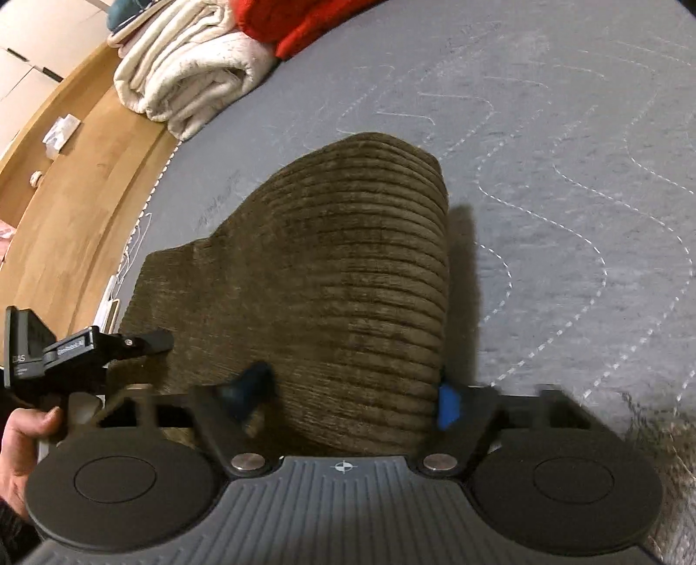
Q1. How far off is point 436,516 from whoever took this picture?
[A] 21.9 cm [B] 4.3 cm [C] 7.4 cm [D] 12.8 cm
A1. B

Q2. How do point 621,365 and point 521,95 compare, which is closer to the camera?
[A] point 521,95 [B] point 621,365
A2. B

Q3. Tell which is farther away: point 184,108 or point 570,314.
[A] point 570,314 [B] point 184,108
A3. B

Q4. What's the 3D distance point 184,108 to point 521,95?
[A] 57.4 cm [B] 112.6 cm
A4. B

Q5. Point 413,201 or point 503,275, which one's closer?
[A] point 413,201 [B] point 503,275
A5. A

